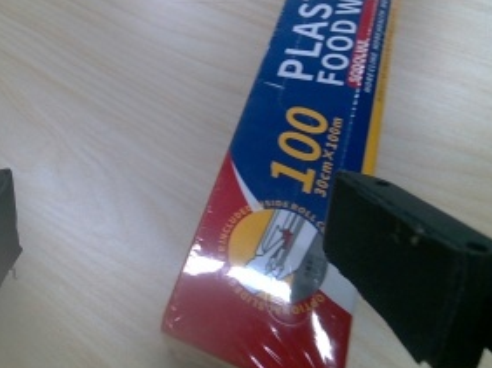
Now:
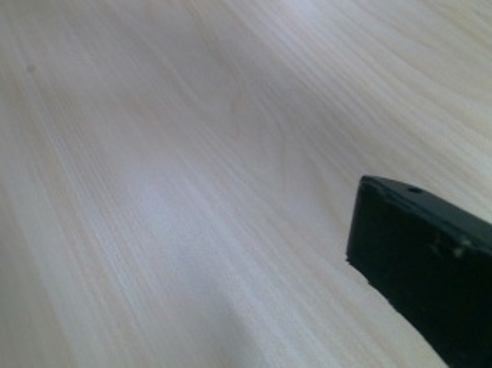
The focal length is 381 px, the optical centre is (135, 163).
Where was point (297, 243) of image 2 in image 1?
[154, 291]
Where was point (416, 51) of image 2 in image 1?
[213, 51]
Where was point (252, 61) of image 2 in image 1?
[66, 114]
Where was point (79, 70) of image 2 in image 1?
out of view
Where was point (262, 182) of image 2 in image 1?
[104, 239]
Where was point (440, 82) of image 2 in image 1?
[241, 74]
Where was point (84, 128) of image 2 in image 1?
out of view
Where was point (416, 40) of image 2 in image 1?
[210, 41]
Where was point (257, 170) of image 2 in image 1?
[97, 227]
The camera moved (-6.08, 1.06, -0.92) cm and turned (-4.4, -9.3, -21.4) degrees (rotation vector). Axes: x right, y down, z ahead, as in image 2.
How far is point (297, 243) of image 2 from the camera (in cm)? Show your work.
Same point in image 1: (154, 291)
Lens distortion: small
Without the rotation = (154, 291) rotated by (4.4, 9.3, 21.4) degrees = (172, 270)
Parallax in x = 172 - 297 = -125 px
Pixels from centre = 172 - 135 = 37 px
Depth = (focal length * move right - pixels from centre * move ahead) / parallax = (381 * (-6.08) - 37 * (-0.92)) / (-125) = (-2316.48 - (-34.04)) / (-125) = -2282.44 / (-125) = 18.3 cm
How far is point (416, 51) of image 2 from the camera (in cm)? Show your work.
Same point in image 1: (213, 51)
Lens distortion: small
Without the rotation = (213, 51) rotated by (4.4, 9.3, 21.4) degrees = (327, 63)
Parallax in x = 327 - 416 = -89 px
Pixels from centre = 327 - 135 = 192 px
Depth = (focal length * move right - pixels from centre * move ahead) / parallax = (381 * (-6.08) - 192 * (-0.92)) / (-89) = (-2316.48 - (-176.64)) / (-89) = -2139.84 / (-89) = 24.0 cm
